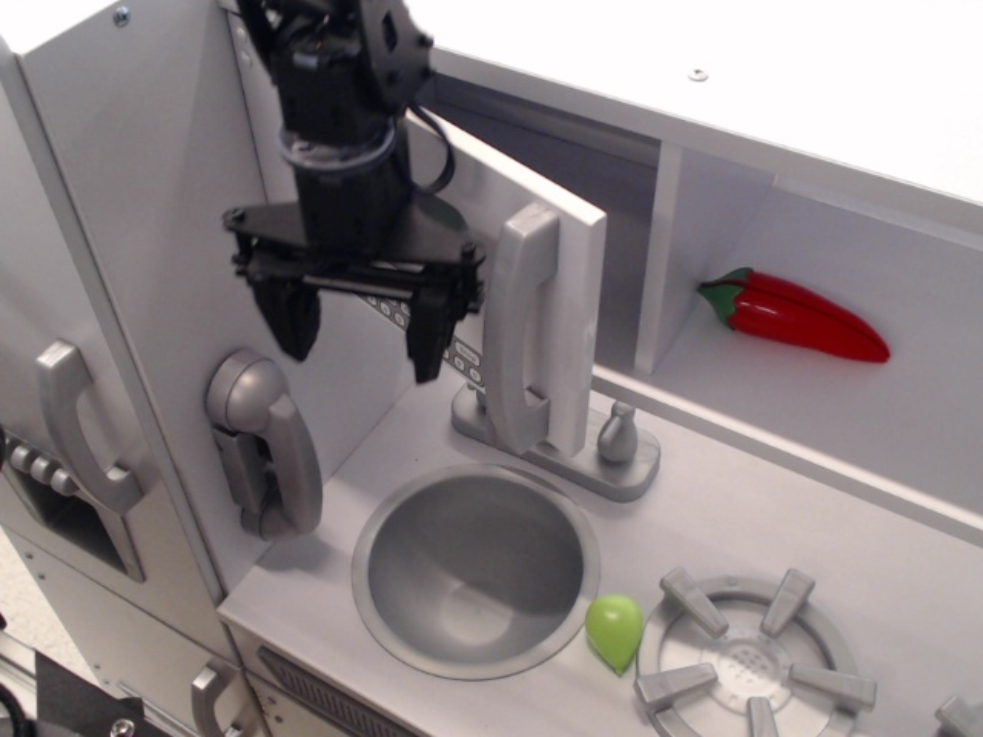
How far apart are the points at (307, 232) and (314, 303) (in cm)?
6.7
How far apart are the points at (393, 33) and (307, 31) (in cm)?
3.1
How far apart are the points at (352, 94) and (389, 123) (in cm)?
3.3
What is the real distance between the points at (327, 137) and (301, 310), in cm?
10.3
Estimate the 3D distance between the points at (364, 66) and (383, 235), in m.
0.077
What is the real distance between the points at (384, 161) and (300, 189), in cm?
3.4
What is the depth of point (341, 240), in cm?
34.6
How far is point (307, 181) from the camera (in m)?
0.328
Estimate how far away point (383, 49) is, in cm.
29.0
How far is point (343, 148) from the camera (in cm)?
31.2
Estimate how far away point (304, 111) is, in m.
0.307
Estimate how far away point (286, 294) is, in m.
0.376
